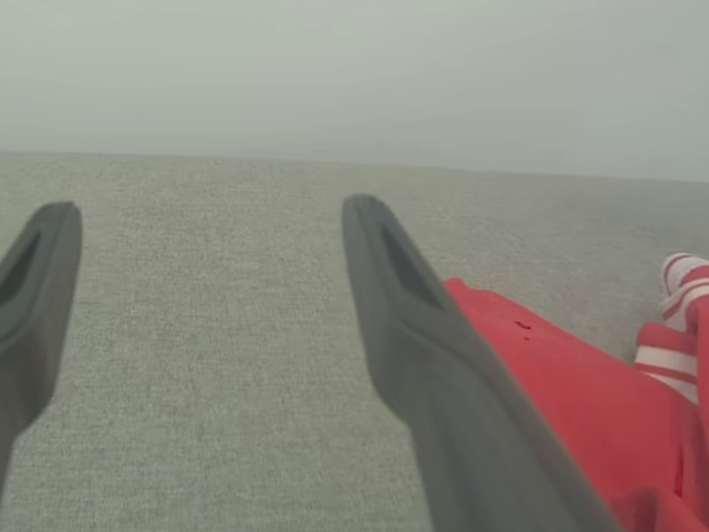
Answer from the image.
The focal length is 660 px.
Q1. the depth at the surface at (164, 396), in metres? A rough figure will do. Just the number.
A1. 0.27

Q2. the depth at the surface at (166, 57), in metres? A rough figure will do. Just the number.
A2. 0.58

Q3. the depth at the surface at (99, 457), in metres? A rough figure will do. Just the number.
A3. 0.24

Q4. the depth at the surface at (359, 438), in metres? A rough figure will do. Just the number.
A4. 0.28

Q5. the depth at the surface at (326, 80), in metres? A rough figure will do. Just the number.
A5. 0.64

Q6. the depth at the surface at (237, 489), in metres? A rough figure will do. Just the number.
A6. 0.25

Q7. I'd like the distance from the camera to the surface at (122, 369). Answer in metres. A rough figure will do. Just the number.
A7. 0.28

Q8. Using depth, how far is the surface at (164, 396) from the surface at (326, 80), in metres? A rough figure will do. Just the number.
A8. 0.44

